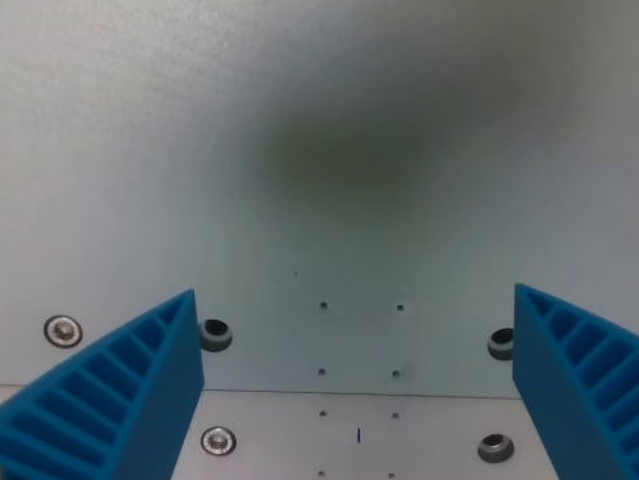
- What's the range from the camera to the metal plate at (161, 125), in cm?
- 31.8 cm
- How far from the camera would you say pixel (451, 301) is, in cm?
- 34.5 cm
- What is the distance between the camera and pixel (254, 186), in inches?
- 12.9 in
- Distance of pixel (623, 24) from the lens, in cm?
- 29.9 cm
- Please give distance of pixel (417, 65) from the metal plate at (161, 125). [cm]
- 10.3 cm
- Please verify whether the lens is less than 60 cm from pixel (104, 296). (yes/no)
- Yes
